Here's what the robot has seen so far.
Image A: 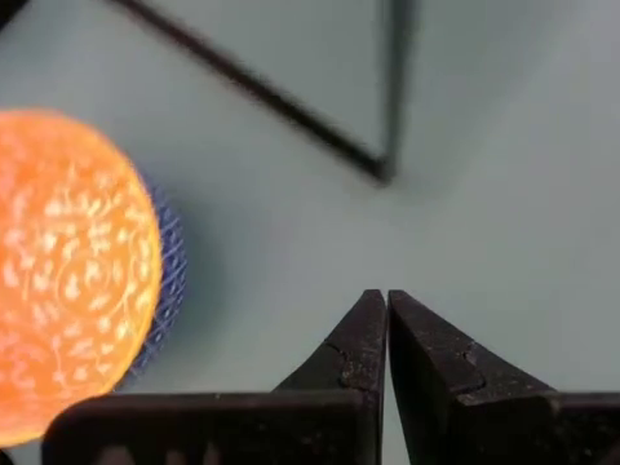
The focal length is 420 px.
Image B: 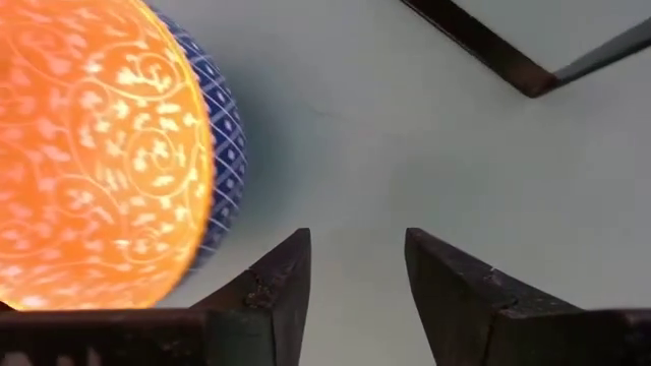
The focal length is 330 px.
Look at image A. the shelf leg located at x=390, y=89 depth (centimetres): 21.4
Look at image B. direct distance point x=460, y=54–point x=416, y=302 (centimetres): 9.9
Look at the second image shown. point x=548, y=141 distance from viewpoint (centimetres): 12.9
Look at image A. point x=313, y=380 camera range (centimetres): 6.1
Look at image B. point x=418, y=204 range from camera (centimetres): 14.2
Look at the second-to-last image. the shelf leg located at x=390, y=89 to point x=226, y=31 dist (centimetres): 9.8
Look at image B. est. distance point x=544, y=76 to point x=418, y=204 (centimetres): 7.0
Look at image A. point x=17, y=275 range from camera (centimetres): 20.1
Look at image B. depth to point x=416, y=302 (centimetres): 9.6
